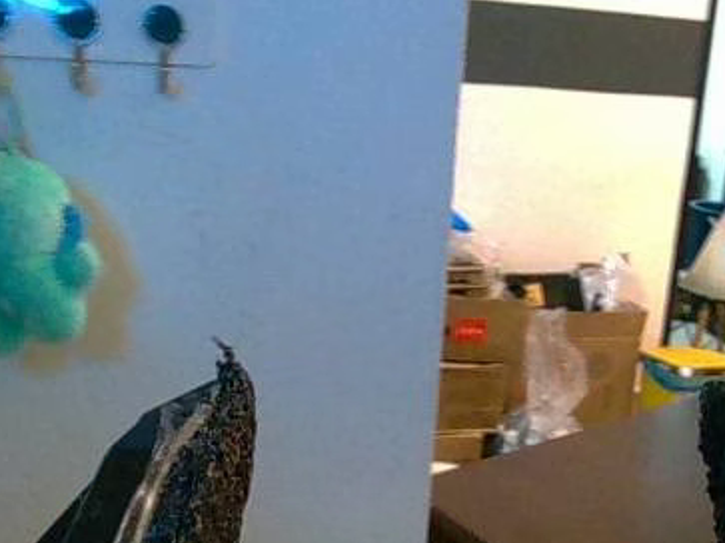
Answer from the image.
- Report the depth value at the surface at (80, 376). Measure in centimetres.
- That's 42.9 cm.
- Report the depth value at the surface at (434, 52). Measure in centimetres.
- That's 43.6 cm.
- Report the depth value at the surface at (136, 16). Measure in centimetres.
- That's 40.3 cm.
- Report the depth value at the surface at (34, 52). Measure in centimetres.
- That's 39.5 cm.
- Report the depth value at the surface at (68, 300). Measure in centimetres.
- That's 39.4 cm.
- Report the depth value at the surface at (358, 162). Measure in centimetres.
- That's 44.0 cm.
